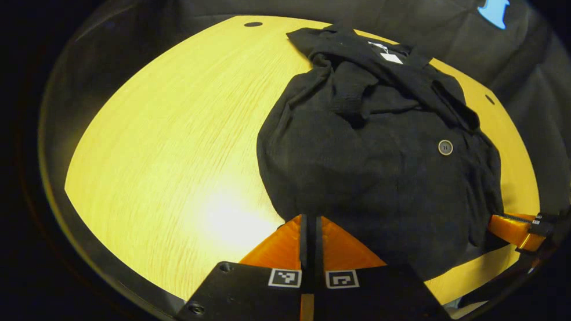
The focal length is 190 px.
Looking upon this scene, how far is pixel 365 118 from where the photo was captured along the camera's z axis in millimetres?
184

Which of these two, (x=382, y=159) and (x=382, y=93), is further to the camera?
(x=382, y=93)

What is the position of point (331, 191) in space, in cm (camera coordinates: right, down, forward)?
(3.6, 2.9, 14.2)

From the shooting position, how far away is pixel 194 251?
0.402 feet

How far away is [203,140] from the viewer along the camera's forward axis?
17.4 cm

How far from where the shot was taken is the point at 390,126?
0.596 feet

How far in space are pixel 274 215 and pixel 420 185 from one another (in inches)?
5.62

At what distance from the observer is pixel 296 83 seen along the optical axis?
0.666ft

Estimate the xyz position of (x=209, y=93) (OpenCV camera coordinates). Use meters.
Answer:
(-0.100, -0.093, 0.207)

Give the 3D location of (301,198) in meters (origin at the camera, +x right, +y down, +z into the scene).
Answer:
(0.012, 0.034, 0.141)

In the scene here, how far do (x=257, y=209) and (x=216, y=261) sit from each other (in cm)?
6.5

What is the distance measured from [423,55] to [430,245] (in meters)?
0.45

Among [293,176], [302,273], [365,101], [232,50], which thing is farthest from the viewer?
[232,50]

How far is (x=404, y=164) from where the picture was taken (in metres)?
0.15

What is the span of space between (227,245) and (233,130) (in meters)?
0.12

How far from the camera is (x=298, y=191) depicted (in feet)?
0.46

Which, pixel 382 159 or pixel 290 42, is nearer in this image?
pixel 382 159

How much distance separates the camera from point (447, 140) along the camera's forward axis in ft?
0.55

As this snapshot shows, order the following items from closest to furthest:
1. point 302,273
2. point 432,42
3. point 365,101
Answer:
point 302,273 < point 365,101 < point 432,42

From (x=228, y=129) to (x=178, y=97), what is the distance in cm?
10.8

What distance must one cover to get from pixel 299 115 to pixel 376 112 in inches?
3.79

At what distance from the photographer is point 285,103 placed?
0.608 ft
